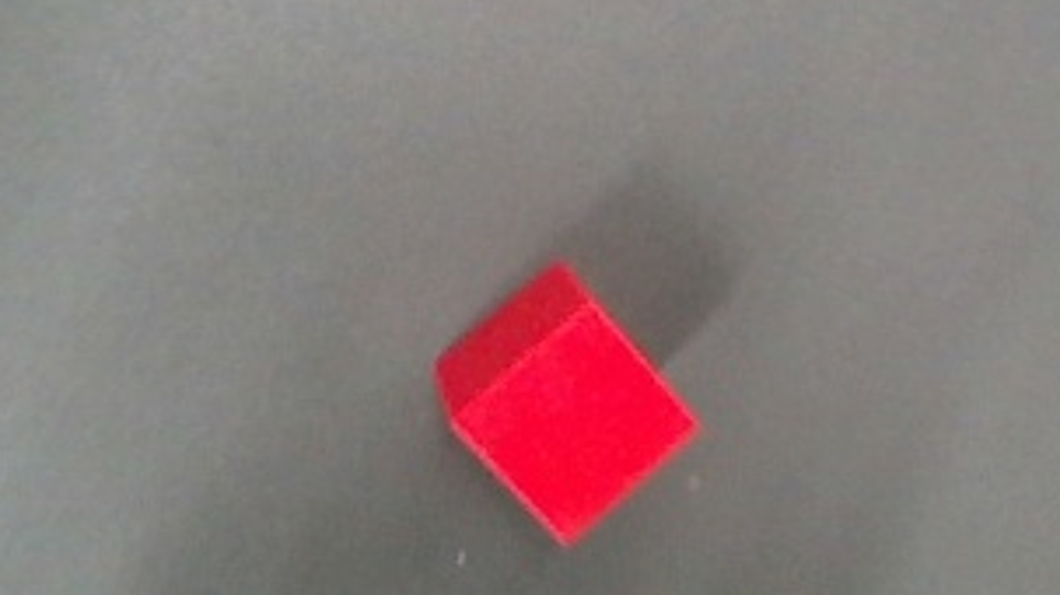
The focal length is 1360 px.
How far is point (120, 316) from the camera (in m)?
0.26
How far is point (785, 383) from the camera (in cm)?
30.2
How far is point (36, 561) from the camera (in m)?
0.27
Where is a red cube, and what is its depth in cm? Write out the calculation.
Pixel: (554, 393)
Edge pixels: (489, 465), (631, 345)
Span in the image = sqrt((631 - 489)**2 + (465 - 345)**2) = 186 px
Real span ~ 3.4 cm
Depth = focal length * real span / span in the image = 1360 * 3.4 / 186 = 24.9 cm
